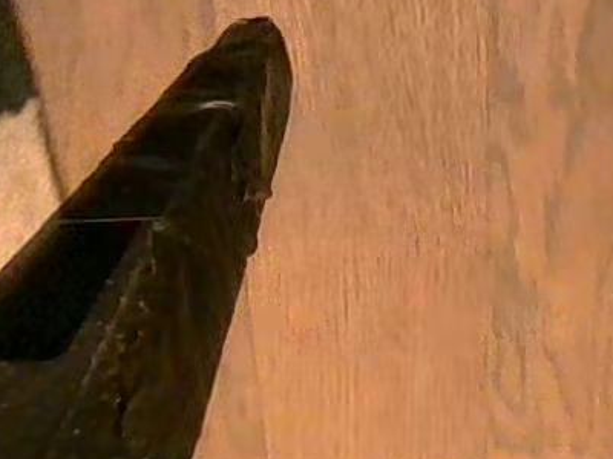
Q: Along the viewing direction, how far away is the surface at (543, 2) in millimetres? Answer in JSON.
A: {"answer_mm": 460}
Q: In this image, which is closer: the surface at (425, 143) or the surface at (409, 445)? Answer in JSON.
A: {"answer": "surface at (425, 143)"}
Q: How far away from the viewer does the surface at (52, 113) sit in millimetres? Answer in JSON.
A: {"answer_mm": 534}
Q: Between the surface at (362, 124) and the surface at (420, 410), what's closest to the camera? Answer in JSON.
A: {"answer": "surface at (362, 124)"}
